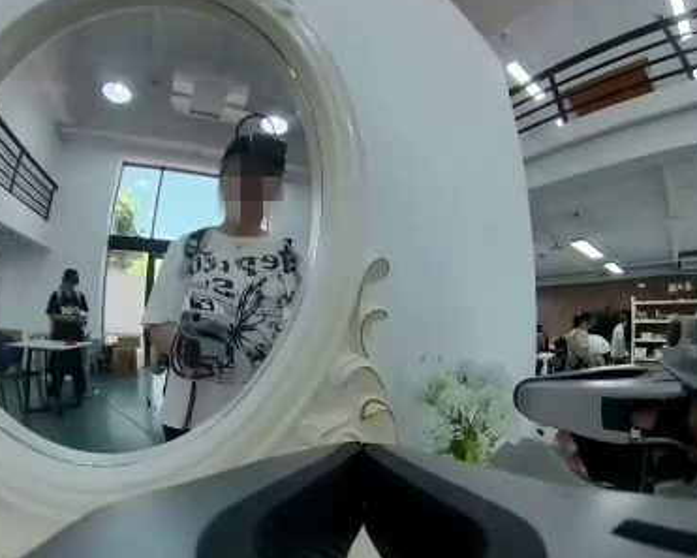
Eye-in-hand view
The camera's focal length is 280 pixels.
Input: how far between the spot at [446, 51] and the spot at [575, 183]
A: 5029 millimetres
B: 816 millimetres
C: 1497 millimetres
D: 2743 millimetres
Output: D
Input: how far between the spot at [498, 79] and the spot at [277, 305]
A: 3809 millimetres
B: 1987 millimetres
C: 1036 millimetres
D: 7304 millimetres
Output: C
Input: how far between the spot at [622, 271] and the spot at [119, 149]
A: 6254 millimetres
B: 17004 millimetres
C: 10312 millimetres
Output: A
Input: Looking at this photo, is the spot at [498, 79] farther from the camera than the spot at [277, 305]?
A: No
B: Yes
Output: B
